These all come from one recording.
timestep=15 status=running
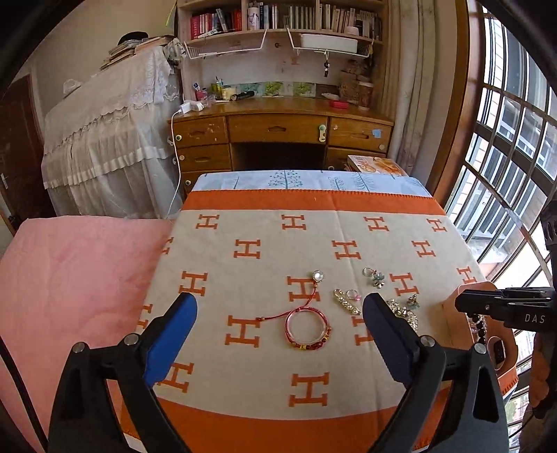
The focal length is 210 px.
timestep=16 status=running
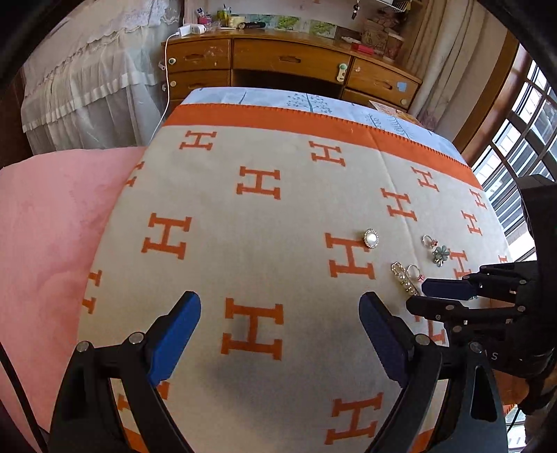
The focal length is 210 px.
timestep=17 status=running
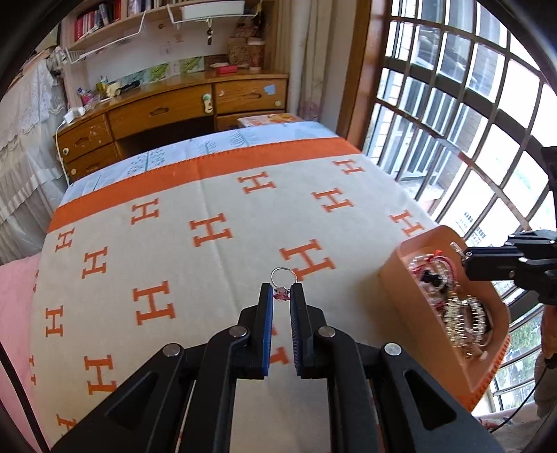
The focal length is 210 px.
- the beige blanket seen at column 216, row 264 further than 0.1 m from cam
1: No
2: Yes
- 2
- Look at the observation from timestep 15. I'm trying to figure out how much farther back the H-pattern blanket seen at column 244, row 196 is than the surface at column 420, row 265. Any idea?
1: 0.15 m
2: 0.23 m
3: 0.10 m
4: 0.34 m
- 1
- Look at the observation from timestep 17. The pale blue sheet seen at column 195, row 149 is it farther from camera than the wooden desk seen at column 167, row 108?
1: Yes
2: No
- 2
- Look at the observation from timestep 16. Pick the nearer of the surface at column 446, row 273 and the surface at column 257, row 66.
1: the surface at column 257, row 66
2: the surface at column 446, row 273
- 2
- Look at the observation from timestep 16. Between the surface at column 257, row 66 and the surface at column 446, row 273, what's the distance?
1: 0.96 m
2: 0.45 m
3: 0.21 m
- 1
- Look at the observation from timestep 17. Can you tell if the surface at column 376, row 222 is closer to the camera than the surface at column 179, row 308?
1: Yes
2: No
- 2
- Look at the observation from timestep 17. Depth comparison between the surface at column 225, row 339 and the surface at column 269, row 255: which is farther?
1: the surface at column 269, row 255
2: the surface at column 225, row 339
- 1
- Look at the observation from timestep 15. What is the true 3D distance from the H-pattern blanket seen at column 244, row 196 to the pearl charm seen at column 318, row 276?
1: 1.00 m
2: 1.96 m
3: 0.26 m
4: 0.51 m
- 3
